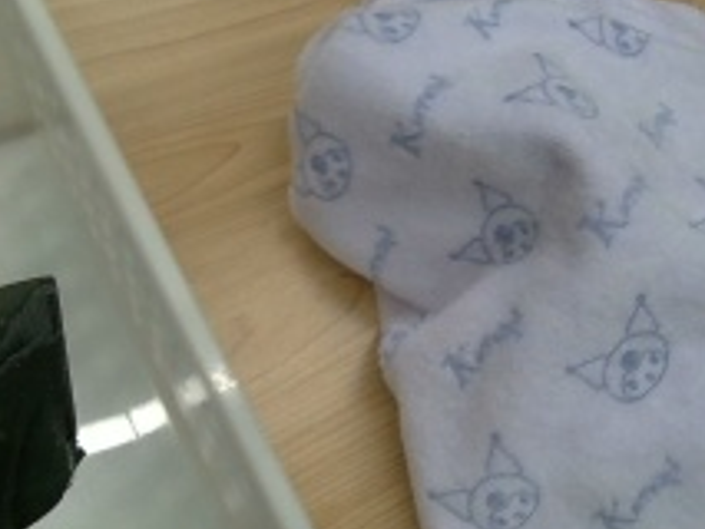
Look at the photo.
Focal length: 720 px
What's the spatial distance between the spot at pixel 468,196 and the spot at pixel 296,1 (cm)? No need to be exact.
13
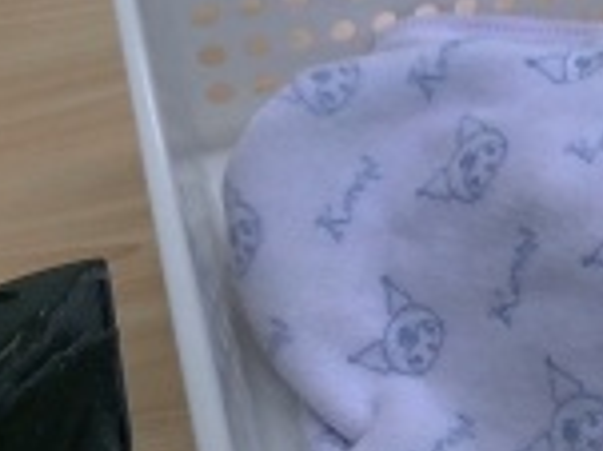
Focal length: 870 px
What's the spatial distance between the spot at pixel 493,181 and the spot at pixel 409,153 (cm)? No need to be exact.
3
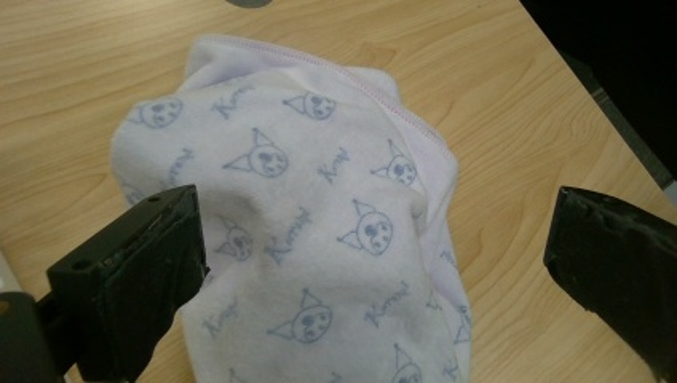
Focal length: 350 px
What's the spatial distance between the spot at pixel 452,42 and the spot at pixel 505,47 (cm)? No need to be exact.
6
